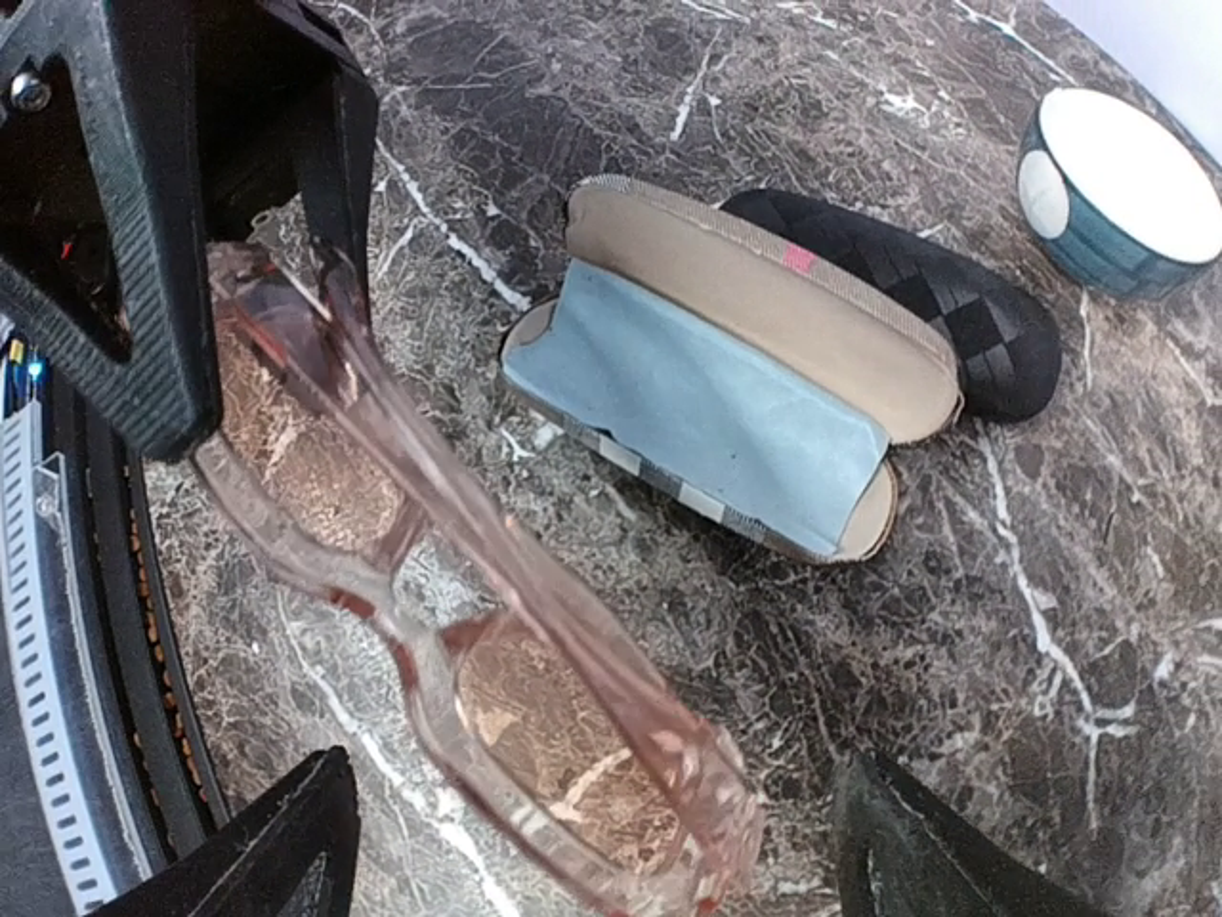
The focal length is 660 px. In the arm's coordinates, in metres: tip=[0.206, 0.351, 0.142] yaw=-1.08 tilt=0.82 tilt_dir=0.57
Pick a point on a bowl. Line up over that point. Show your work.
Bowl: at (1121, 205)
Going straight down, the gripper lands at: (595, 792)
Error right in the picture: about 0.224 m
Error up in the picture: about 0.190 m
Picture right, in the arm's axes = (cos(yaw), sin(yaw)) = (cos(-1.08), sin(-1.08)) = (0.471, -0.882)
Picture up, in the arm's axes = (-sin(yaw), cos(yaw)) = (0.882, 0.471)
Move = error right * picture right + error up * picture up = 0.224 * (0.471, -0.882) + 0.190 * (0.882, 0.471) = (0.273, -0.108) m
Goal = tip + move = (0.206, 0.351) + (0.273, -0.108) = (0.479, 0.243) m
Length of the move = sqrt(0.273^2 + (-0.108)^2) = 0.294 m
Lined up to begin with (within 0.02 m)? 0.294 >= 0.02, so no
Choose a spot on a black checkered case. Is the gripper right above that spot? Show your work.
Black checkered case: at (736, 276)
Going straight down, the gripper lands at: (595, 792)
Error right in the picture: about 0.042 m
Error up in the picture: about 0.148 m
Picture right, in the arm's axes = (cos(yaw), sin(yaw)) = (cos(-1.08), sin(-1.08)) = (0.471, -0.882)
Picture up, in the arm's axes = (-sin(yaw), cos(yaw)) = (0.882, 0.471)
Move = error right * picture right + error up * picture up = 0.042 * (0.471, -0.882) + 0.148 * (0.882, 0.471) = (0.150, 0.033) m
Goal = tip + move = (0.206, 0.351) + (0.150, 0.033) = (0.356, 0.384) m
Length of the move = sqrt(0.150^2 + 0.033^2) = 0.154 m
Lined up (within 0.02 m)? 0.154 >= 0.02, so no
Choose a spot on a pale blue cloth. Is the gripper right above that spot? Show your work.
Pale blue cloth: at (625, 362)
Going straight down, the gripper lands at: (595, 792)
Error right in the picture: about 0.001 m
Error up in the picture: about 0.140 m
Picture right, in the arm's axes = (cos(yaw), sin(yaw)) = (cos(-1.08), sin(-1.08)) = (0.471, -0.882)
Picture up, in the arm's axes = (-sin(yaw), cos(yaw)) = (0.882, 0.471)
Move = error right * picture right + error up * picture up = 0.001 * (0.471, -0.882) + 0.140 * (0.882, 0.471) = (0.124, 0.065) m
Goal = tip + move = (0.206, 0.351) + (0.124, 0.065) = (0.330, 0.416) m
Length of the move = sqrt(0.124^2 + 0.065^2) = 0.140 m
Lined up (within 0.02 m)? 0.140 >= 0.02, so no
